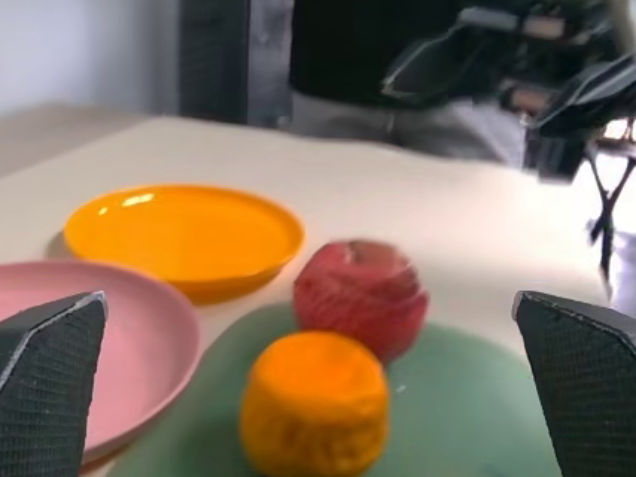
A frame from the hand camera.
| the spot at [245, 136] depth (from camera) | 893 mm |
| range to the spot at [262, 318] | 395 mm |
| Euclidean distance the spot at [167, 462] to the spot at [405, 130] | 755 mm |
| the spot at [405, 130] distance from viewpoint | 940 mm |
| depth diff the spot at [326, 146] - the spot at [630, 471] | 814 mm |
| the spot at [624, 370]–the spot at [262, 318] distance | 331 mm |
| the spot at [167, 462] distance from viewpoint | 266 mm |
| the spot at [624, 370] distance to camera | 75 mm |
